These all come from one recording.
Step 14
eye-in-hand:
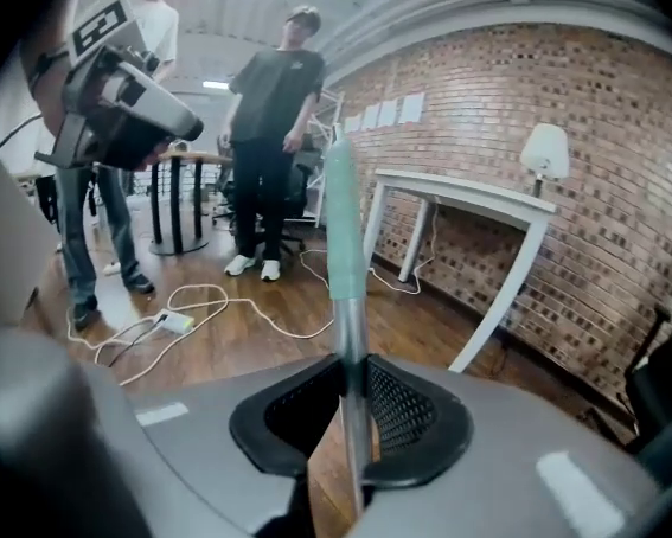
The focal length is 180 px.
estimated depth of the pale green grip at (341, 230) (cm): 10
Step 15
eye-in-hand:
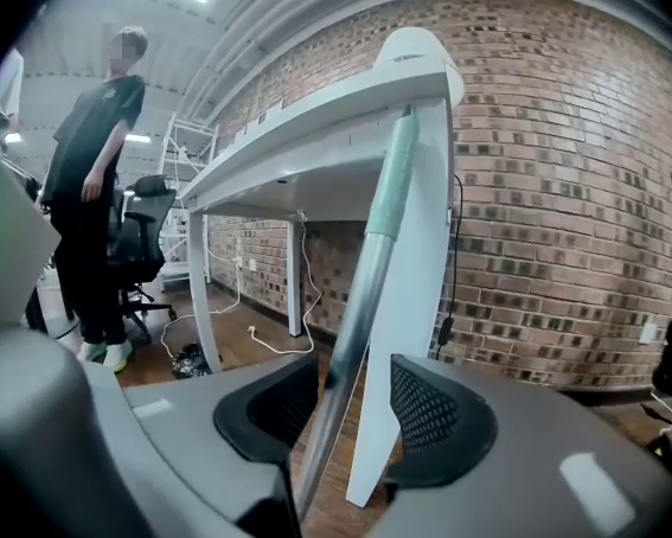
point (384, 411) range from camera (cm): 17
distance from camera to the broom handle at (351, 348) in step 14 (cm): 10
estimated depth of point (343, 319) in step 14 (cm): 10
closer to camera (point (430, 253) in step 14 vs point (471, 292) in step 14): point (471, 292) in step 14
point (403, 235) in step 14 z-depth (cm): 143
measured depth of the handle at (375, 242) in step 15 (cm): 10
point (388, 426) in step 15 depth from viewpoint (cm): 17
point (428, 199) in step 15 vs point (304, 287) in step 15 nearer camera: point (428, 199) in step 15
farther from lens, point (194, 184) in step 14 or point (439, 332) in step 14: point (194, 184) in step 14
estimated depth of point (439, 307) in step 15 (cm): 62
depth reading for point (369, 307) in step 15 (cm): 10
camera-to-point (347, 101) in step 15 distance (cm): 12
